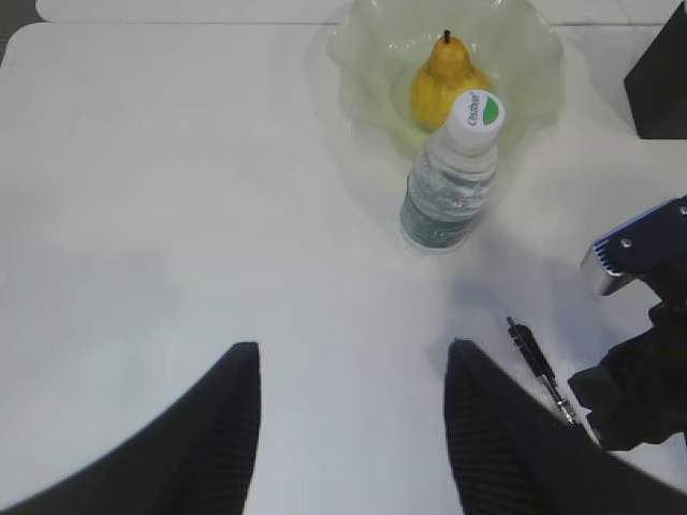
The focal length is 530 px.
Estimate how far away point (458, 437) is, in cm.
11.0
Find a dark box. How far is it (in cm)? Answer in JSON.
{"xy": [660, 81], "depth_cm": 48.0}
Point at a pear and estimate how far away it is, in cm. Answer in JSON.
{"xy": [440, 85], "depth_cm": 46.3}
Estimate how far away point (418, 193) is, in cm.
38.5
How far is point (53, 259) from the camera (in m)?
0.46
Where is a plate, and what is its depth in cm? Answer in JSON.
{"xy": [365, 55], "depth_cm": 52.2}
